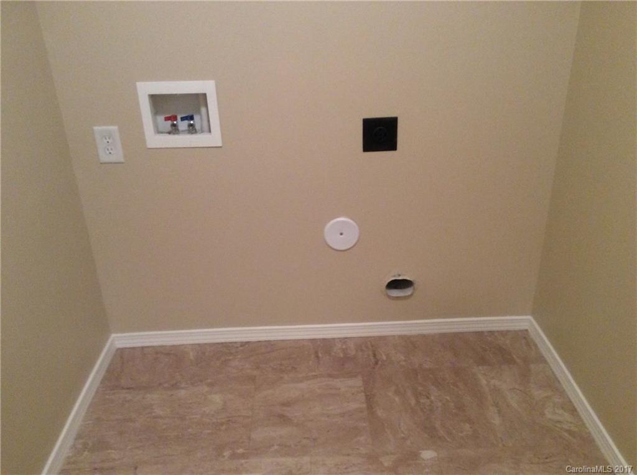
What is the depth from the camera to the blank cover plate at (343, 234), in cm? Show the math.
Opposite edges: (323, 234), (359, 234)
True size parallel to the image plane ≈ 12.9 cm
Size in pixels = 359 - 323 = 36 px
Focal length ≈ 590 px
Distance from the camera = focal length * true size / size in pixels = 590 * 12.9 / 36 = 211.4 cm
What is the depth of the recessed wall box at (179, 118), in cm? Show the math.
Opposite edges: (140, 114), (218, 114)
True size parallel to the image plane ≈ 25.7 cm
Size in pixels = 218 - 140 = 78 px
Distance from the camera = focal length * true size / size in pixels = 590 * 25.7 / 78 = 194.4 cm
